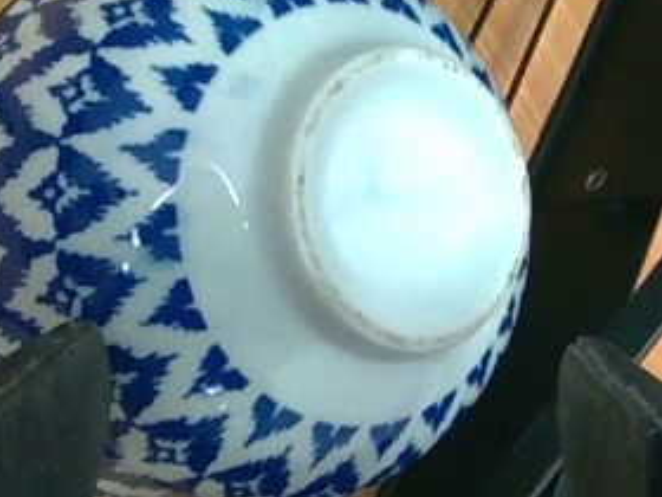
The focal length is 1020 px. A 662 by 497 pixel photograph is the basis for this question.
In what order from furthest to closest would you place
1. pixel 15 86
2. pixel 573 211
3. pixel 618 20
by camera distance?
pixel 618 20 > pixel 573 211 > pixel 15 86

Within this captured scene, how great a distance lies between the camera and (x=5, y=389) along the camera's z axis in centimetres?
11.6

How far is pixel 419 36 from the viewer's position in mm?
171

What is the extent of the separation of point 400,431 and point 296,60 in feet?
0.212

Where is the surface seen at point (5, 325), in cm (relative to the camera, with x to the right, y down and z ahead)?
(-4.8, 1.1, 15.3)

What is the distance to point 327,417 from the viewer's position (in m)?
0.160

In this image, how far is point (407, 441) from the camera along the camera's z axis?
176 millimetres

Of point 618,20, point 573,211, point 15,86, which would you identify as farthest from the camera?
point 618,20

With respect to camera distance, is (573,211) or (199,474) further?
(573,211)

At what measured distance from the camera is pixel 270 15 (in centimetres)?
15.7

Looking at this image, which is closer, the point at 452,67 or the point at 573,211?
the point at 452,67

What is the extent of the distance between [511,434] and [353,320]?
0.071 metres

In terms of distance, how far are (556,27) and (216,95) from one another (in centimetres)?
17.9

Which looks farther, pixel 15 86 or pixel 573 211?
pixel 573 211

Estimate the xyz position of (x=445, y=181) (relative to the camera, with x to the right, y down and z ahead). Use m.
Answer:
(0.018, -0.011, 0.160)

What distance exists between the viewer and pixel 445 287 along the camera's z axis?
0.159 metres

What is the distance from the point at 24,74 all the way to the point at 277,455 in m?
0.069

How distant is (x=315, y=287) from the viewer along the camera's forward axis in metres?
0.146

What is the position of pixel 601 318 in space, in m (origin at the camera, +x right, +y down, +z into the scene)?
(0.055, 0.014, 0.204)

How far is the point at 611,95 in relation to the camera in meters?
0.250

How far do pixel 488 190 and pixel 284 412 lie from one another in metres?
0.048

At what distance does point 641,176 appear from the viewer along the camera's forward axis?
0.214 m

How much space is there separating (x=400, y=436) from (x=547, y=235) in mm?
80
